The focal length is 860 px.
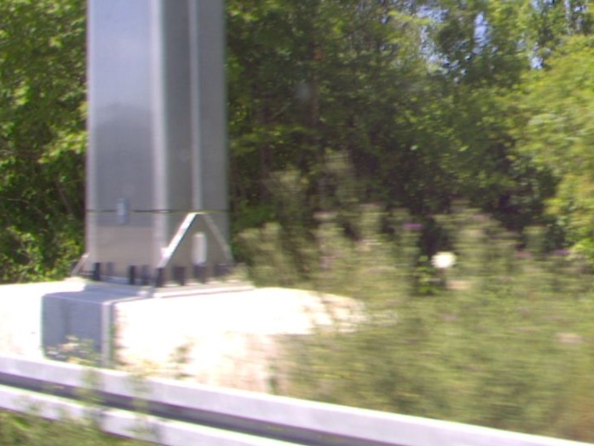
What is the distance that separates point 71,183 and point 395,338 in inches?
364

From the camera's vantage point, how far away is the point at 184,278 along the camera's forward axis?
25.6 ft

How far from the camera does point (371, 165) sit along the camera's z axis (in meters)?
13.1

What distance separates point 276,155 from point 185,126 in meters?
5.20

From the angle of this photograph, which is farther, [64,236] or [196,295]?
[64,236]

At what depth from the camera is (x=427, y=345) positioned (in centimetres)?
442

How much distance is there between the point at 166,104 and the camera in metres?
7.81

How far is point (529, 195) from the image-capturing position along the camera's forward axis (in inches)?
475

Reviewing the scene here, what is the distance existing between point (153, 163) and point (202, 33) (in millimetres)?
1200

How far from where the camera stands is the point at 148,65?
25.7ft

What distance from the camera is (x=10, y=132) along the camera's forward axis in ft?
42.4

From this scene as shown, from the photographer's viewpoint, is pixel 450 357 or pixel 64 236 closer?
pixel 450 357

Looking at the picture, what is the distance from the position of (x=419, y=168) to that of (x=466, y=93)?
2.46 meters

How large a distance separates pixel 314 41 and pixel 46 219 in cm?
544

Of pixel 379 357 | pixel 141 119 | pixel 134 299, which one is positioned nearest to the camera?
pixel 379 357

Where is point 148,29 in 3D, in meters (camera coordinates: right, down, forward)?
(-1.21, -1.59, 7.81)

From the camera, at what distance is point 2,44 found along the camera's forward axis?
1202 cm

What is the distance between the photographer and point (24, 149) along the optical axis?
45.9 ft

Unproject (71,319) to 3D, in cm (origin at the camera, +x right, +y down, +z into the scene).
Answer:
(-184, 79, 792)

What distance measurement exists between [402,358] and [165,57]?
417 cm

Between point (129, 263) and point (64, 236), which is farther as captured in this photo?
point (64, 236)

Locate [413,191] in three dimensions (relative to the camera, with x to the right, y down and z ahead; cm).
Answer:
(180, -47, 1320)

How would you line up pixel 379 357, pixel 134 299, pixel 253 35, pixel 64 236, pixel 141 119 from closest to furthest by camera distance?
1. pixel 379 357
2. pixel 134 299
3. pixel 141 119
4. pixel 253 35
5. pixel 64 236
